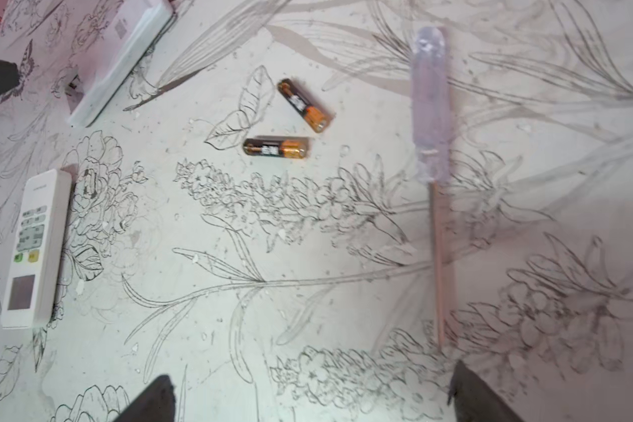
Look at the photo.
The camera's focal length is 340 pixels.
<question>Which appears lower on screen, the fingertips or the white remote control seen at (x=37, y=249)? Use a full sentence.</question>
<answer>The fingertips are lower in the picture.</answer>
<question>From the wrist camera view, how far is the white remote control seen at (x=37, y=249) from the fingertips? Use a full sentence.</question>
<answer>Measured at the fingertips, my distance to the white remote control seen at (x=37, y=249) is 31.0 cm.</answer>
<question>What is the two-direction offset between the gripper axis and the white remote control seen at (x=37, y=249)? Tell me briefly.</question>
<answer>The gripper should go 23.6 cm left and 7.9 cm down.</answer>
